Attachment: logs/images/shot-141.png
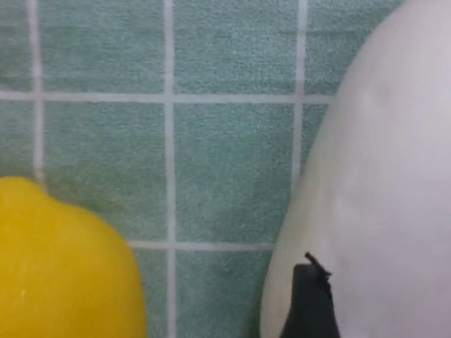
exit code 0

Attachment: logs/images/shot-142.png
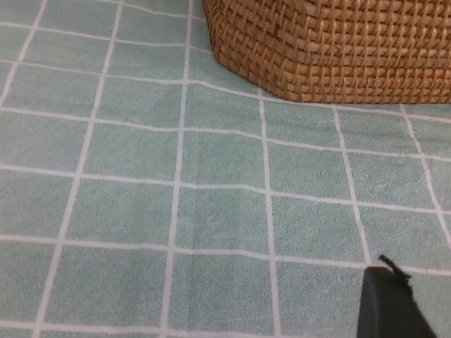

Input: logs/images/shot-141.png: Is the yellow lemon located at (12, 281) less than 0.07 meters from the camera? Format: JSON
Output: {"estimate": false}
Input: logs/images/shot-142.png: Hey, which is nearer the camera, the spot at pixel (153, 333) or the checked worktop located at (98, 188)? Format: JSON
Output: {"estimate": "spot at pixel (153, 333)"}
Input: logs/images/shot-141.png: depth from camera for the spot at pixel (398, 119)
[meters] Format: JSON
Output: {"estimate_m": 0.121}
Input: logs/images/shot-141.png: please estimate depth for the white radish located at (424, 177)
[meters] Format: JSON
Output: {"estimate_m": 0.119}
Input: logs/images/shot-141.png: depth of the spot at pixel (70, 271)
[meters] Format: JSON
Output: {"estimate_m": 0.135}
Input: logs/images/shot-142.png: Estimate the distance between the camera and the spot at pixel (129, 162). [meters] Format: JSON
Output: {"estimate_m": 0.271}
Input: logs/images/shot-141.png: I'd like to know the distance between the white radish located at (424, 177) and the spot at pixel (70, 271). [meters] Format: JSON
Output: {"estimate_m": 0.090}
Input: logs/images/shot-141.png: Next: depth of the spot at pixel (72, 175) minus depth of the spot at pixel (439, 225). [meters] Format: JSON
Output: {"estimate_m": 0.049}
